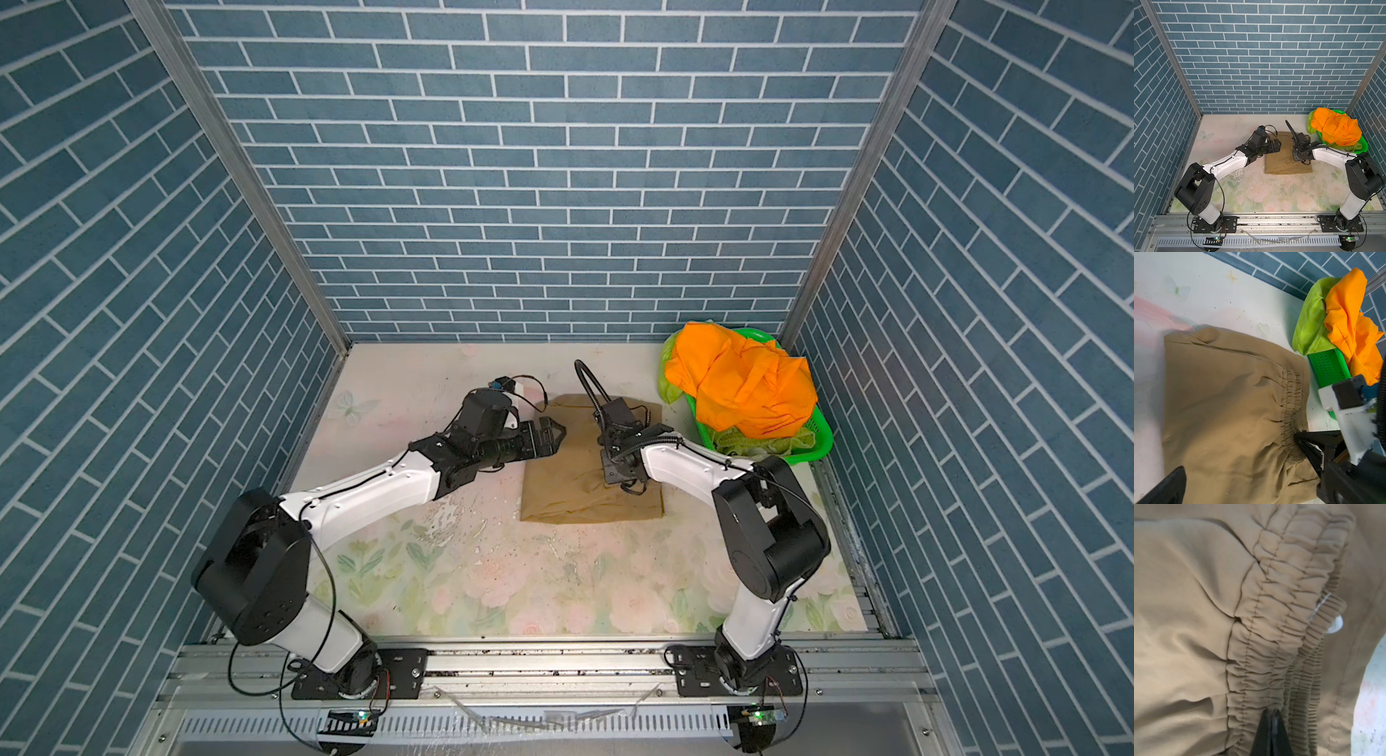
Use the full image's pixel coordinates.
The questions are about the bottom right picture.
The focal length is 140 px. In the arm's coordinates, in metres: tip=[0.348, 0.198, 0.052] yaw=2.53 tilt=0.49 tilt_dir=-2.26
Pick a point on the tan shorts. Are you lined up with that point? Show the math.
Tan shorts: pixel (1173, 613)
Spot straight below the gripper: (1267, 708)
Offset right in the picture ≈ -0.067 m
Offset up in the picture ≈ 0.064 m
Picture right, in the arm's axes = (cos(yaw), sin(yaw)) = (cos(2.53), sin(2.53)) = (-0.819, 0.574)
Picture up, in the arm's axes = (-sin(yaw), cos(yaw)) = (-0.574, -0.819)
Move = offset right * picture right + offset up * picture up = -0.067 * (-0.819, 0.574) + 0.064 * (-0.574, -0.819) = (0.018, -0.091) m
Goal = tip + move = (0.348, 0.198) + (0.018, -0.091) = (0.366, 0.107) m
Distance to move = sqrt(0.018^2 + (-0.091)^2) = 0.093 m
Lined up (within 0.02 m)? 0.093 >= 0.02, so no
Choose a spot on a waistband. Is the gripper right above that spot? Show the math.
Waistband: pixel (1282, 613)
Spot straight below the gripper: (1267, 708)
Offset right in the picture ≈ 0.011 m
Offset up in the picture ≈ 0.064 m
Picture right, in the arm's axes = (cos(yaw), sin(yaw)) = (cos(2.53), sin(2.53)) = (-0.819, 0.574)
Picture up, in the arm's axes = (-sin(yaw), cos(yaw)) = (-0.574, -0.819)
Move = offset right * picture right + offset up * picture up = 0.011 * (-0.819, 0.574) + 0.064 * (-0.574, -0.819) = (-0.046, -0.046) m
Goal = tip + move = (0.348, 0.198) + (-0.046, -0.046) = (0.302, 0.152) m
Distance to move = sqrt((-0.046)^2 + (-0.046)^2) = 0.065 m
Lined up (within 0.02 m)? 0.065 >= 0.02, so no
